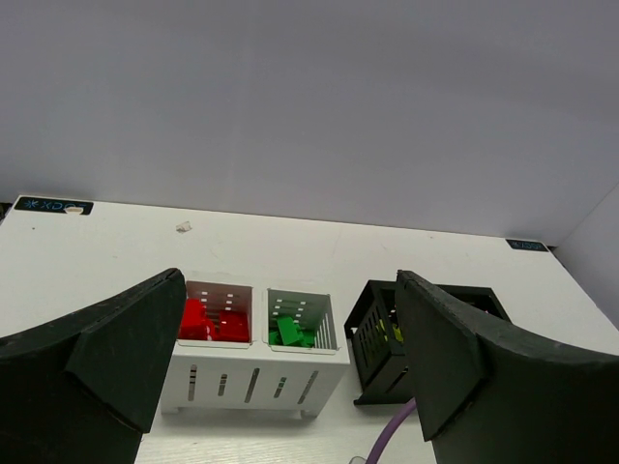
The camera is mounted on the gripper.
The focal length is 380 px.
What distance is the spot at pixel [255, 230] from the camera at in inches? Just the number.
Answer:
27.4
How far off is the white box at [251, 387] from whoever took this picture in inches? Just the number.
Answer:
16.1
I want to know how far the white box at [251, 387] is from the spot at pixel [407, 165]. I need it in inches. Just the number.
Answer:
19.1
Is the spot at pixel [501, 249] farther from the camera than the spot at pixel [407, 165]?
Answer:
yes
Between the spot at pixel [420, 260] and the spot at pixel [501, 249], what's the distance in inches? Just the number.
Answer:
9.2
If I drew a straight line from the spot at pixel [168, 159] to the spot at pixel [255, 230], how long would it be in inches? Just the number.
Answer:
7.6
